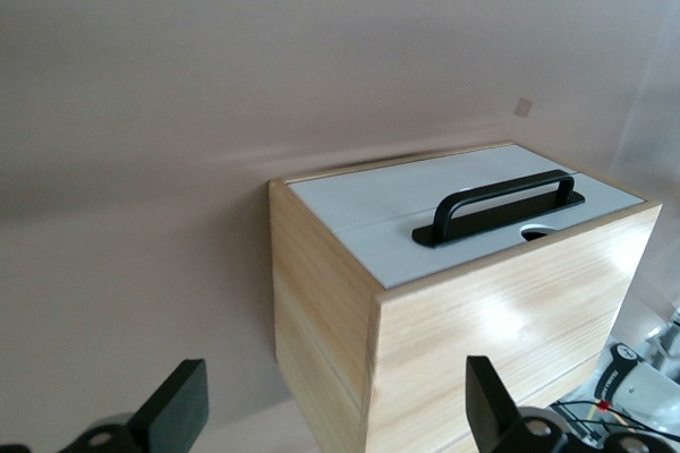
### Where's the handle located at 439,233 relative to the claw, left or right?
(a) left
(b) right
b

### How far is it, along the gripper's heading, from the fingertips to the handle located at 439,233?
(a) 7.3 inches
(b) 3.9 inches
a

### by how far is the handle located at 439,233 above or below the gripper axis in the wrist cam image
Report lengths in inches.
Up by 0.7 inches

